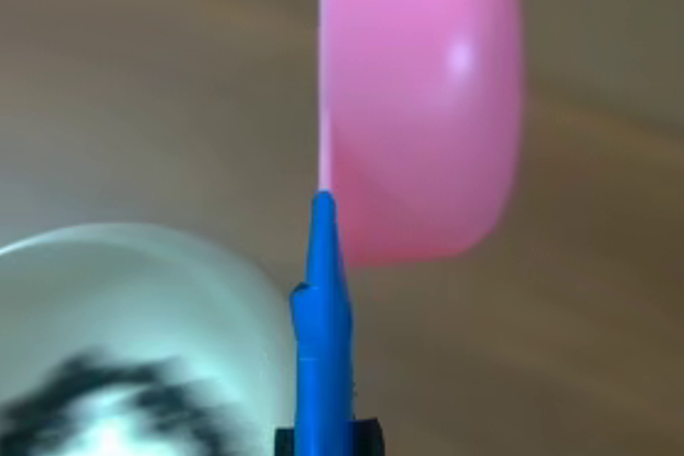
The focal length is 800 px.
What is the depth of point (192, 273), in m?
0.31
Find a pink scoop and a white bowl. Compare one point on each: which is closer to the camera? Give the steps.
Pink scoop: at (422, 33), depth ≈ 12.6 cm
White bowl: at (123, 290), depth ≈ 33.4 cm
Compare the depths: 12.6 < 33.4
Closer: pink scoop
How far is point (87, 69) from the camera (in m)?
0.53
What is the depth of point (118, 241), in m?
0.32
